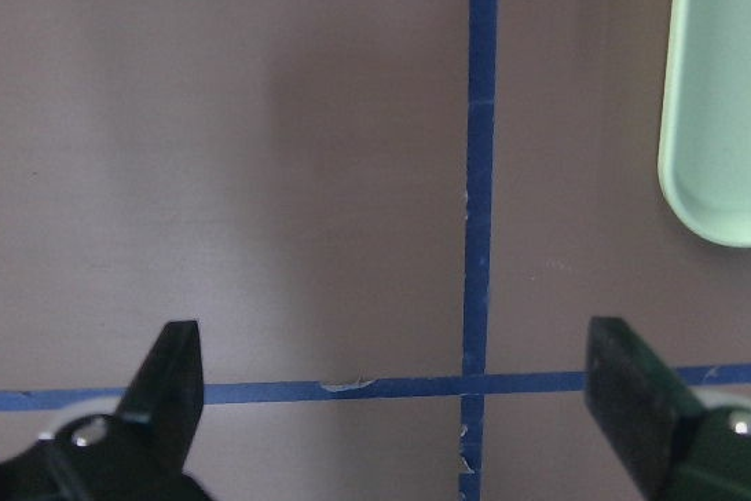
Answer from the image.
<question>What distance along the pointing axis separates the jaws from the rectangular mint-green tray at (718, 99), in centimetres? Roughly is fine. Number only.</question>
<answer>8</answer>
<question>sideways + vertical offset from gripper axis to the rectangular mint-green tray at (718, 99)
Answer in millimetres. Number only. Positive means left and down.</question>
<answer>[-118, -51]</answer>
